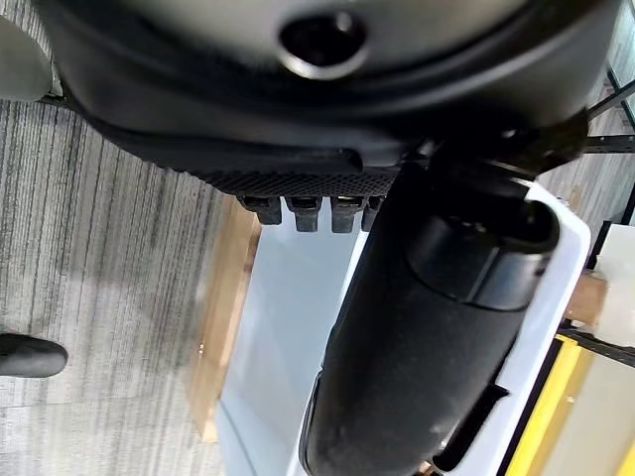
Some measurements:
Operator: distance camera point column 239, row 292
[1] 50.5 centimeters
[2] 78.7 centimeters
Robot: 1
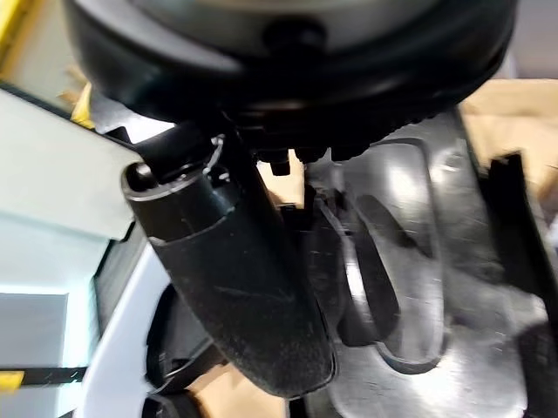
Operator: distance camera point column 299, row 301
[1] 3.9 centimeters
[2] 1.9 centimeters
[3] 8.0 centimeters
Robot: 3
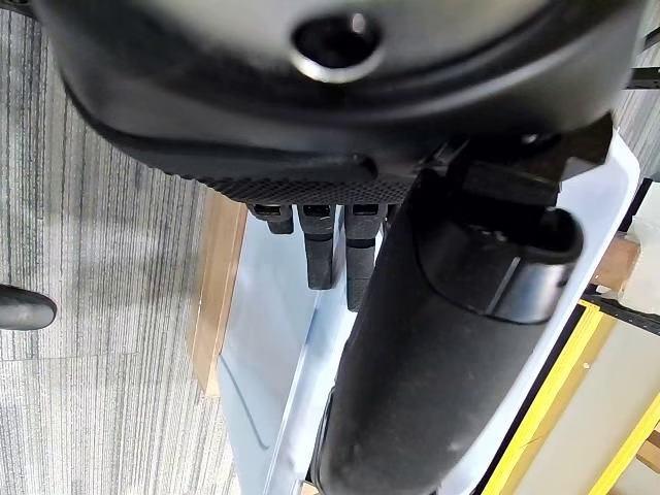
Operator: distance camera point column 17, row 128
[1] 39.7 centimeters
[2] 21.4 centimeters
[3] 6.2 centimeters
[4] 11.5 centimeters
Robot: 1
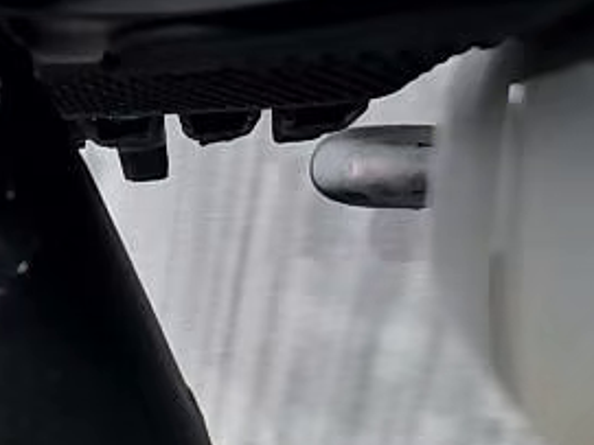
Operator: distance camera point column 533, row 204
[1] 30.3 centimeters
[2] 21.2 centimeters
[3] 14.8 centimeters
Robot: 3
